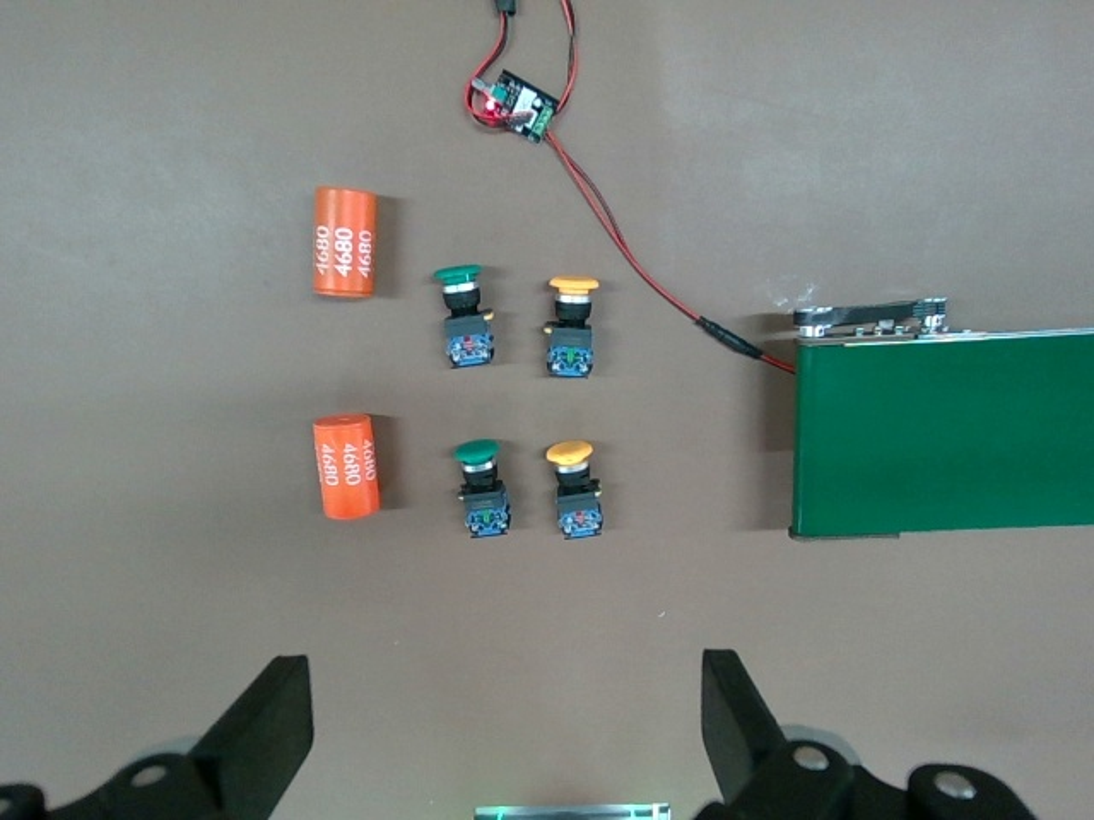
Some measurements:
Going from the yellow-capped button at (568,453) to the green-capped button at (476,451) in camera left/right, up/down and forward/back terms: 76 millimeters to the left, 1 millimeter up and 3 millimeters forward.
Considering only the image's vertical axis, the way the yellow-capped button at (568,453) lies from the small circuit board at (518,103) is down.
